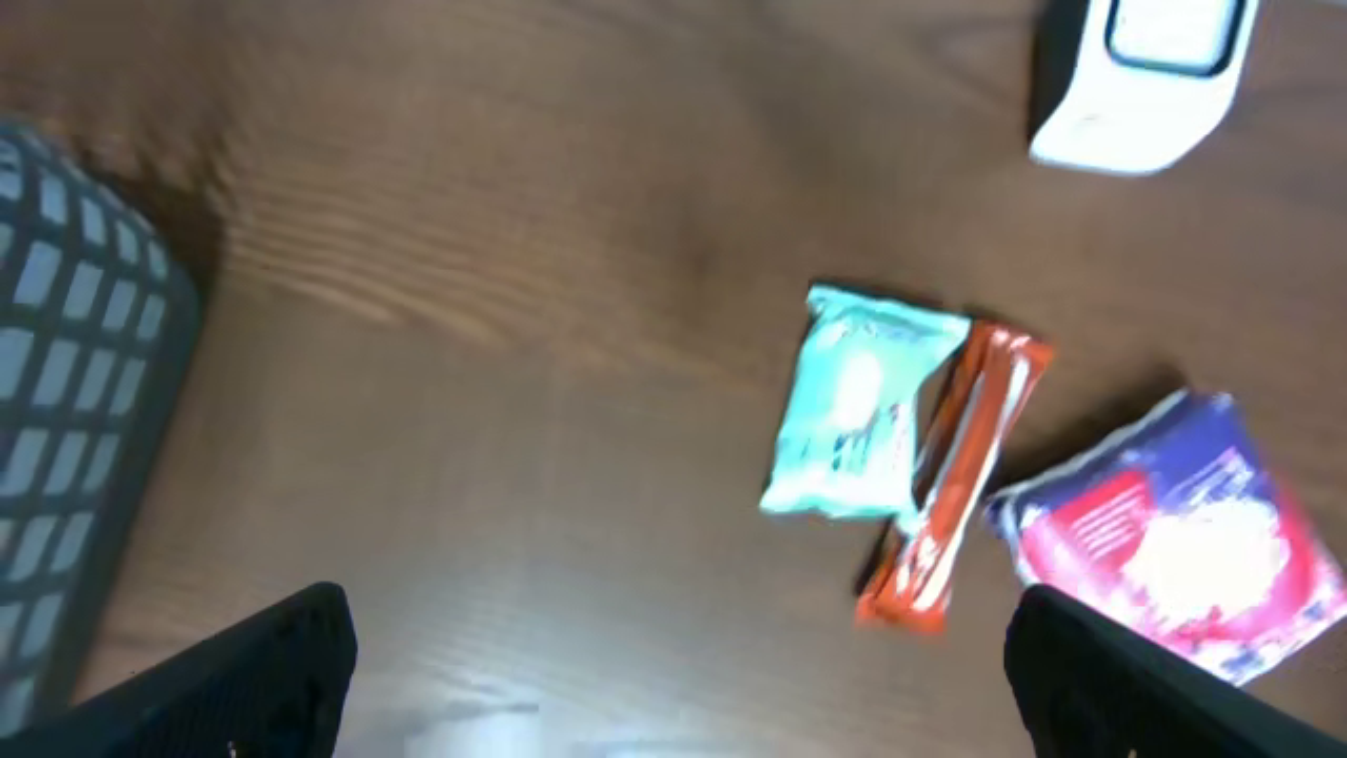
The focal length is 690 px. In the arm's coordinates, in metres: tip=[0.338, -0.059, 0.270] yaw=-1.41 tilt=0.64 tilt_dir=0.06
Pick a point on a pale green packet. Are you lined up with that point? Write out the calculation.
Pale green packet: pixel (880, 344)
Spot straight below the gripper: (633, 536)
Error right in the image ≈ 0.127 m
Error up in the image ≈ 0.101 m
Image right, in the arm's axes = (cos(yaw), sin(yaw)) = (cos(-1.41), sin(-1.41)) = (0.160, -0.987)
Image up, in the arm's axes = (-sin(yaw), cos(yaw)) = (0.987, 0.160)
Move = error right · image right + error up · image up = 0.127 · (0.160, -0.987) + 0.101 · (0.987, 0.160) = (0.120, -0.109) m
Goal = tip + move = (0.338, -0.059) + (0.120, -0.109) = (0.458, -0.168) m
Distance to move = √(0.120² + (-0.109)²) = 0.162 m
Lined up (within 0.02 m)? 0.162 ≥ 0.02, so no
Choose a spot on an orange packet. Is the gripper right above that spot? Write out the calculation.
Orange packet: pixel (1002, 361)
Spot straight below the gripper: (633, 536)
Error right in the image ≈ 0.195 m
Error up in the image ≈ 0.095 m
Image right, in the arm's axes = (cos(yaw), sin(yaw)) = (cos(-1.41), sin(-1.41)) = (0.160, -0.987)
Image up, in the arm's axes = (-sin(yaw), cos(yaw)) = (0.987, 0.160)
Move = error right · image right + error up · image up = 0.195 · (0.160, -0.987) + 0.095 · (0.987, 0.160) = (0.125, -0.177) m
Goal = tip + move = (0.338, -0.059) + (0.125, -0.177) = (0.463, -0.236) m
Distance to move = √(0.125² + (-0.177)²) = 0.217 m
Lined up (within 0.02 m)? 0.217 ≥ 0.02, so no
